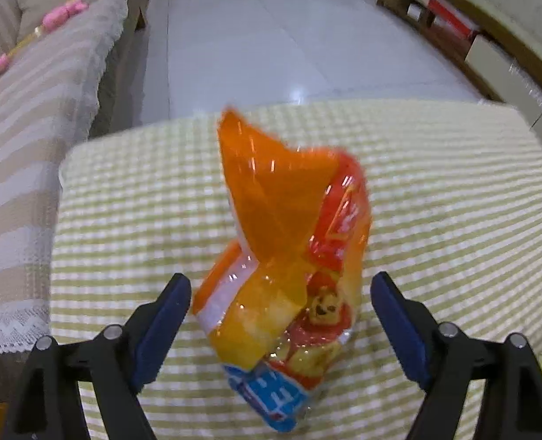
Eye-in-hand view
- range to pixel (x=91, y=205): 0.18 m.
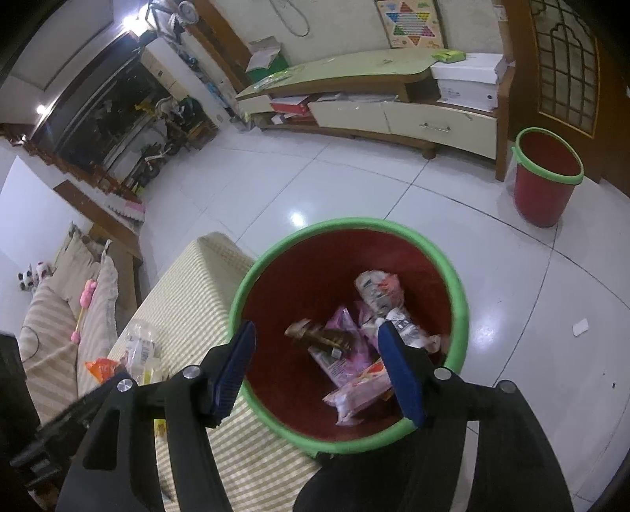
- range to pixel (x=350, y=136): 1.19 m.
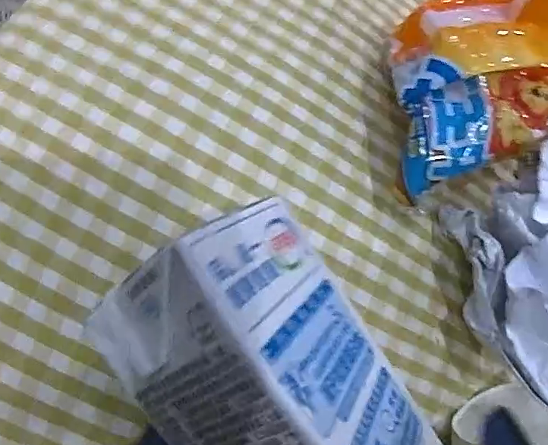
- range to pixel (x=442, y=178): 0.17 m.
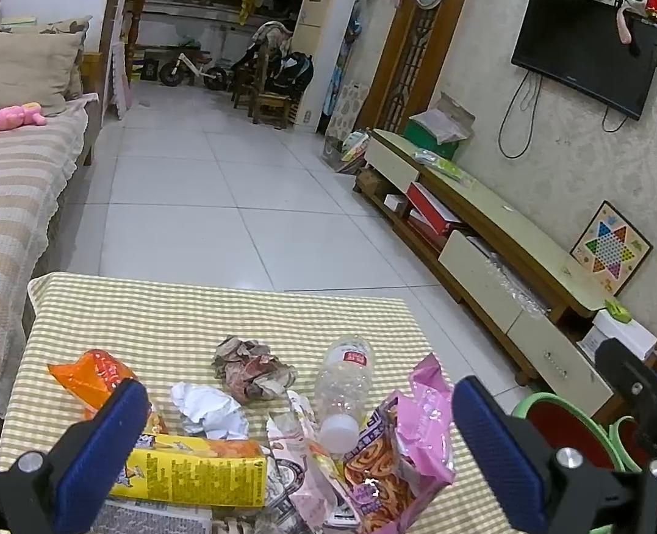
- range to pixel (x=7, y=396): 0.36 m.
